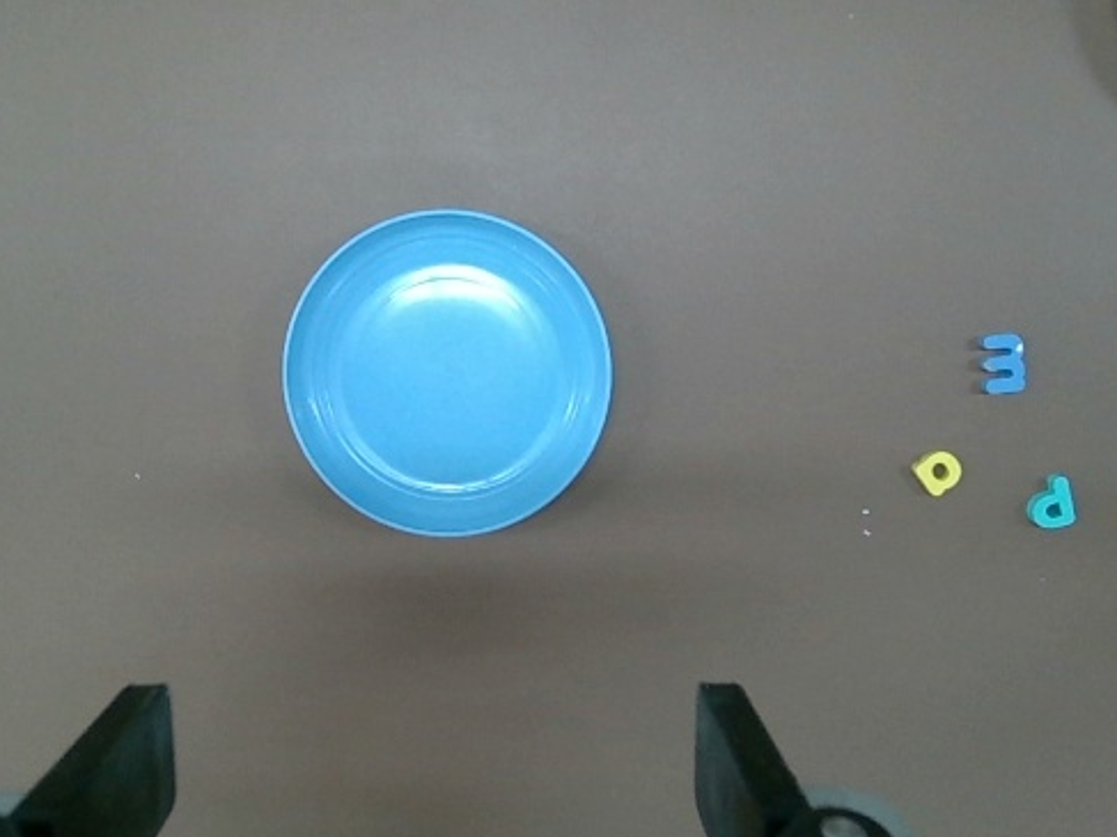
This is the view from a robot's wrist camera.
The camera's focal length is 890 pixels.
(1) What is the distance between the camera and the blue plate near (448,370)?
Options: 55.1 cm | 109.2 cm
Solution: 55.1 cm
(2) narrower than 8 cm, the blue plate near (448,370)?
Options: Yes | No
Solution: No
